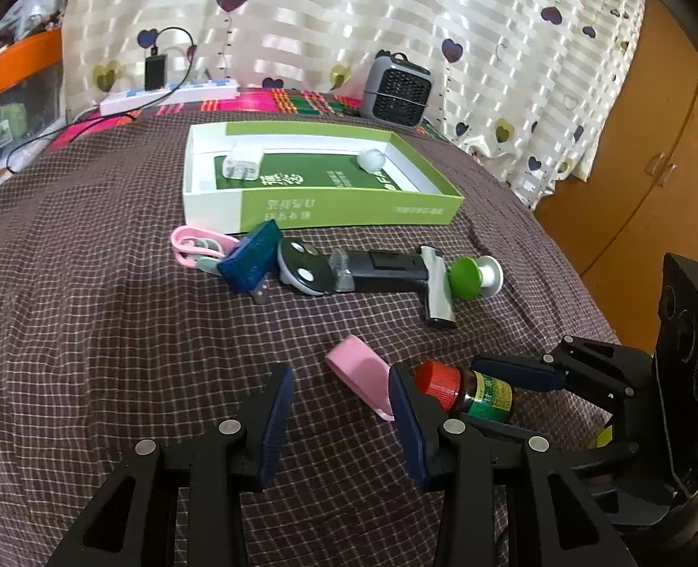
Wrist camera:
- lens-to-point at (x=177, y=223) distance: 7.3 inches
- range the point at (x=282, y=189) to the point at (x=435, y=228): 6.2 inches
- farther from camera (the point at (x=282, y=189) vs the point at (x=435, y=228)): The point at (x=435, y=228)
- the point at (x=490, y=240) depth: 11.6 inches
